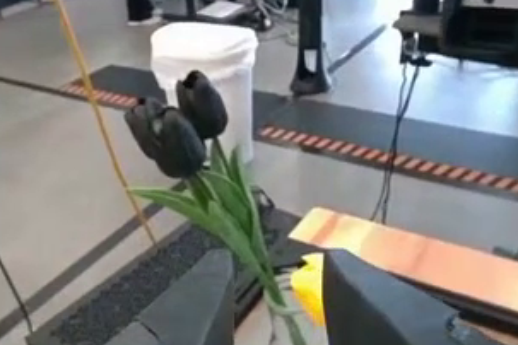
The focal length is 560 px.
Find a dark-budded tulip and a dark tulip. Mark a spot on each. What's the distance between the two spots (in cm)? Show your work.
Dark-budded tulip: pixel (164, 134), depth: about 34.1 cm
Dark tulip: pixel (202, 108), depth: about 36.7 cm
Gap in the image plane: about 2.9 cm
Depth gap = 36.7 - 34.1 = 2.6 cm
Total distance = sqrt(gap in the image plane^2 + depth gap^2) = sqrt(2.9^2 + 2.6^2) = 3.9 cm
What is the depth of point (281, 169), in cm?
252.6
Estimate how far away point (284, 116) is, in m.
2.971
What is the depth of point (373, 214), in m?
2.168
